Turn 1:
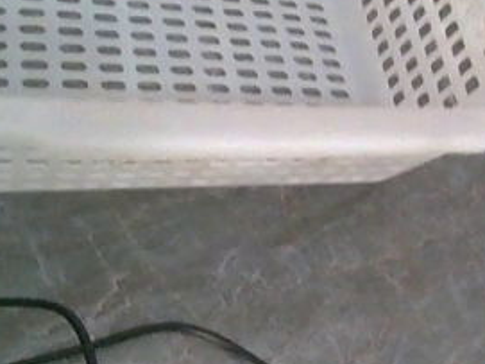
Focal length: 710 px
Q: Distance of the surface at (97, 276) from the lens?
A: 27.9 cm
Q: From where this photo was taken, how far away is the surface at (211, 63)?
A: 33.7 cm
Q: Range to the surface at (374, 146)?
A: 21.3 cm
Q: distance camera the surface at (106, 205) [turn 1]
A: 29.5 cm
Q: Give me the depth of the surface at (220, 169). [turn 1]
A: 27.1 cm
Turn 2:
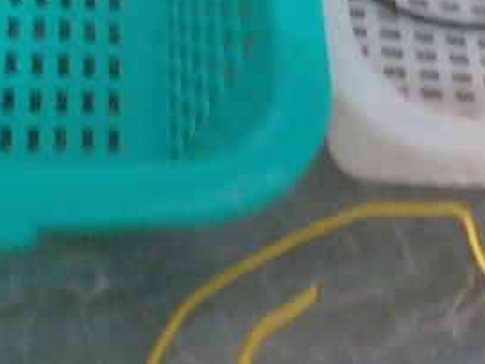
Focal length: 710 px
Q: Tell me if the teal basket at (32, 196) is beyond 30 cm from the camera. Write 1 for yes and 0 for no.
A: 0
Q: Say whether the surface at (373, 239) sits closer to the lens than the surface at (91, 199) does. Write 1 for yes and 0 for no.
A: 0
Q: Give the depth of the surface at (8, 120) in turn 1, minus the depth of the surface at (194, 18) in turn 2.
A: -4.9 cm
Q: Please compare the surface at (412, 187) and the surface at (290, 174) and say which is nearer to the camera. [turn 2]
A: the surface at (290, 174)
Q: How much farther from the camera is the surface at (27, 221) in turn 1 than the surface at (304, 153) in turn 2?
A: 13.1 cm
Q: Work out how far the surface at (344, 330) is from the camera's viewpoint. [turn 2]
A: 25.4 cm
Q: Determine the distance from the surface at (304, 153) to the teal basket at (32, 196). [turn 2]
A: 5.5 cm
